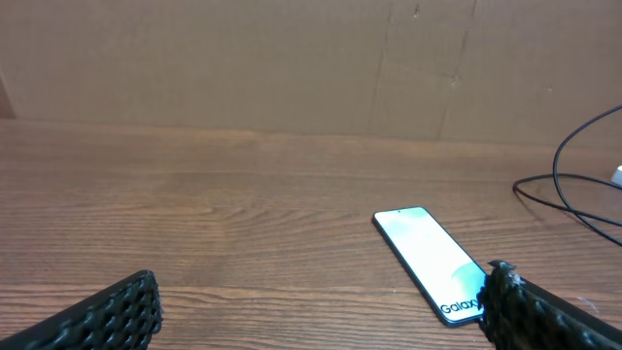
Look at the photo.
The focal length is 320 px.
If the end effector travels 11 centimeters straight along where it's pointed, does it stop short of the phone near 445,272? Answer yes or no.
Yes.
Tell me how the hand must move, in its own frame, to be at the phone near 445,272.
Right 13.6 centimeters; down 15.5 centimeters; forward 17.2 centimeters.
